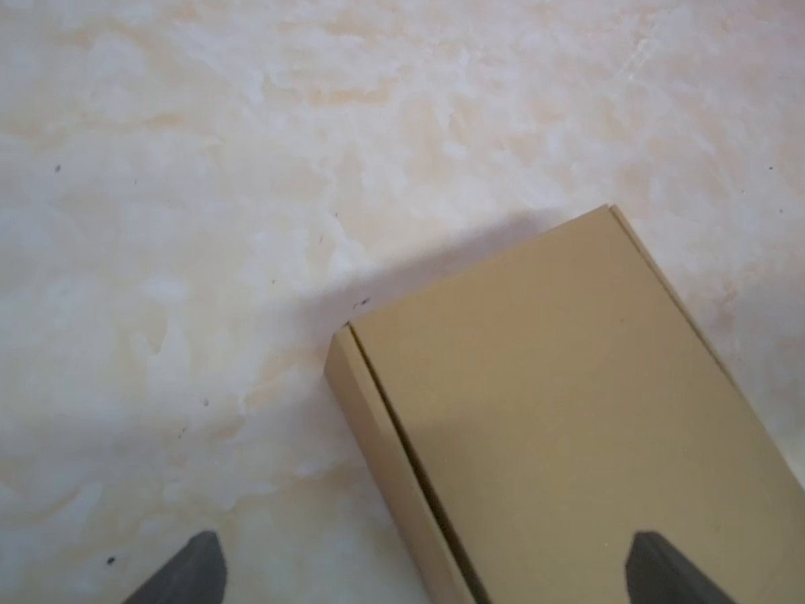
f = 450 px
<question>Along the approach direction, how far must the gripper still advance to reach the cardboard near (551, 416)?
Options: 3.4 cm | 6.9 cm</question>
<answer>6.9 cm</answer>
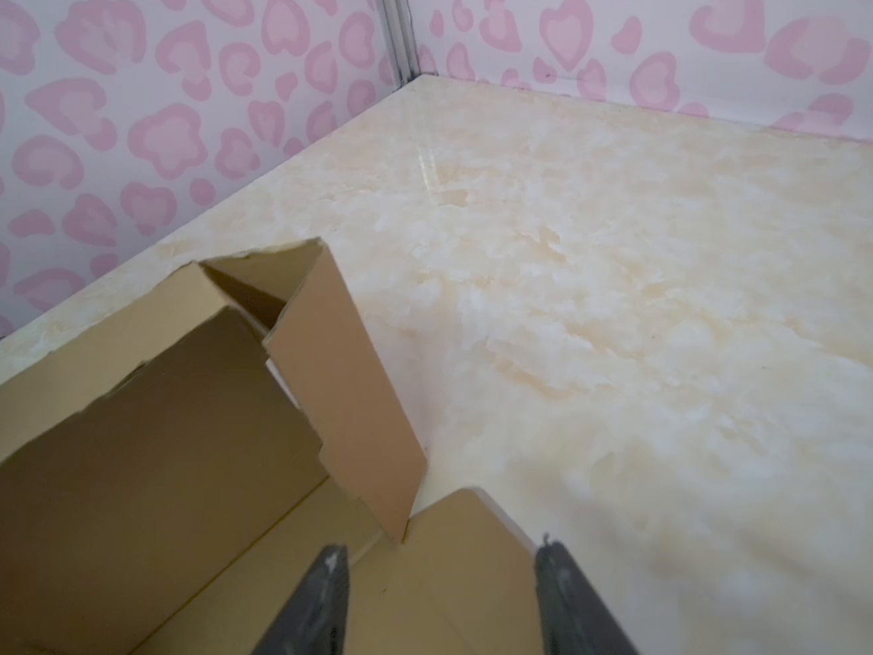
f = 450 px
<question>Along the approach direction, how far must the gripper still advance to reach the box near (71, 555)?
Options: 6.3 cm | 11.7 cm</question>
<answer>6.3 cm</answer>
